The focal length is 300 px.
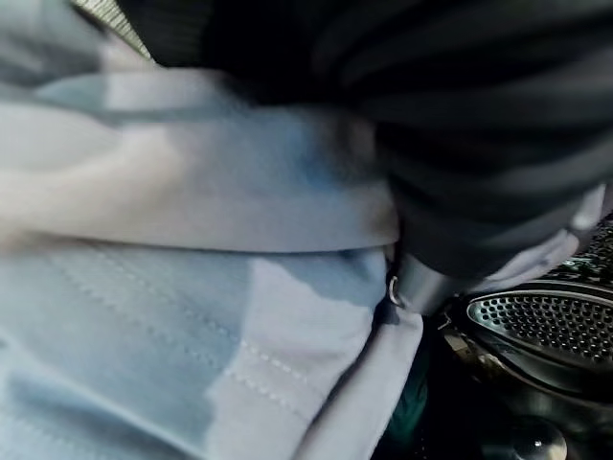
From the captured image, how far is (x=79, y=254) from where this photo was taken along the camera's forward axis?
0.276 ft

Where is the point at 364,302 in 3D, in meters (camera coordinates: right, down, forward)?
(0.015, 0.016, 0.086)

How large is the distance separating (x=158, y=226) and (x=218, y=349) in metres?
0.038

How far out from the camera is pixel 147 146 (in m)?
0.081

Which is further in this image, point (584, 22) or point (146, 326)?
point (146, 326)

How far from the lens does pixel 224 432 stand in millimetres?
83

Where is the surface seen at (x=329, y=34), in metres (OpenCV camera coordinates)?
(0.003, -0.044, 0.062)

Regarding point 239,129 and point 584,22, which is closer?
point 584,22

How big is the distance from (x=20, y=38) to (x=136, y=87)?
35 mm

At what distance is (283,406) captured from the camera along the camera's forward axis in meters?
0.085

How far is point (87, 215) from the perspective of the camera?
77mm

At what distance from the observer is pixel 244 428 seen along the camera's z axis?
84mm

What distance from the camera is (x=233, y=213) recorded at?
85mm

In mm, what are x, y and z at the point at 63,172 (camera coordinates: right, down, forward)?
(-62, -19, 75)

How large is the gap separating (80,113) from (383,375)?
107 mm

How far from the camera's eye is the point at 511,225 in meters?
0.071

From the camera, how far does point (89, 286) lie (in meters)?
0.084

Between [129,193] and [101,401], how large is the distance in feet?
0.182

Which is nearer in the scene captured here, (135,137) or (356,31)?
(356,31)

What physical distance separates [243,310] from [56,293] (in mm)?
49

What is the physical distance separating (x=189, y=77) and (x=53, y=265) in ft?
0.205
